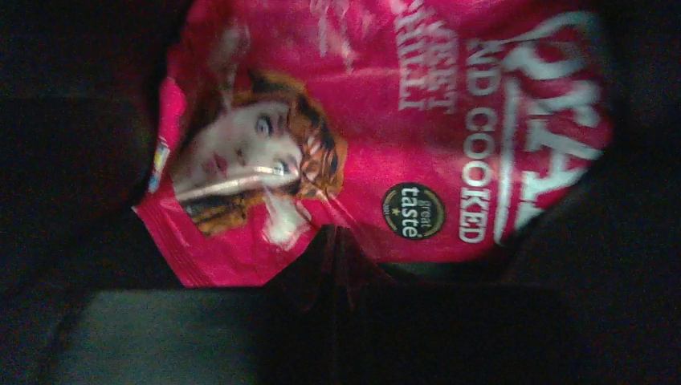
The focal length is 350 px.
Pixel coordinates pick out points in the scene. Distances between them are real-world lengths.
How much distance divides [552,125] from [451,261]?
6.4 cm

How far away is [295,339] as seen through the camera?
0.158 feet

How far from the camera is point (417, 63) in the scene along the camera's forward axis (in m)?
0.14

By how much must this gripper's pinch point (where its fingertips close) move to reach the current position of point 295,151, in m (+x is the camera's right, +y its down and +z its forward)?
(-0.016, -0.037, 0.004)

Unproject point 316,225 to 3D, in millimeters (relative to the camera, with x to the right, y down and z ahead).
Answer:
(-10, 14, 153)

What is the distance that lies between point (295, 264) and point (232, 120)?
0.09 metres

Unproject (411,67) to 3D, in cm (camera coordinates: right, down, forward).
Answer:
(2.8, -5.0, 13.7)

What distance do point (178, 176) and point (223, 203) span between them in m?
0.03

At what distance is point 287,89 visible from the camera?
153 mm

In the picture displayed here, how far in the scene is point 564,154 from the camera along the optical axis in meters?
0.13

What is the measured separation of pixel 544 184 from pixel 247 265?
0.428 ft

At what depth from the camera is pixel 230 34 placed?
0.16m

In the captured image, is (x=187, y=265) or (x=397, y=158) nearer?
(x=397, y=158)

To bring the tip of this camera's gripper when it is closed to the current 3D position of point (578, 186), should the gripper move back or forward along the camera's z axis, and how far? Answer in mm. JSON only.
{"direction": "back", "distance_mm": 20}

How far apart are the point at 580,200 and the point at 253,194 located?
5.28 inches

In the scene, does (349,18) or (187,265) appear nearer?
(349,18)

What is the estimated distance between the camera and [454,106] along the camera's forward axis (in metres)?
0.13

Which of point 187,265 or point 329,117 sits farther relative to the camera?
point 187,265

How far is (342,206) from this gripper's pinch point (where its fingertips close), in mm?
13

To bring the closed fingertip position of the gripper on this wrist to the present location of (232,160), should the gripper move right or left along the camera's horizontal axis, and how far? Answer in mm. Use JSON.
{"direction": "left", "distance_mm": 47}

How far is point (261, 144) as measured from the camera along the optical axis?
157 millimetres

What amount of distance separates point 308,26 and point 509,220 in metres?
0.11

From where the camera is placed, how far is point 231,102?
0.16m

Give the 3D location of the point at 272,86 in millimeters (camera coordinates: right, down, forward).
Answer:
(-30, -48, 155)

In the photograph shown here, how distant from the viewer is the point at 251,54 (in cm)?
15.6
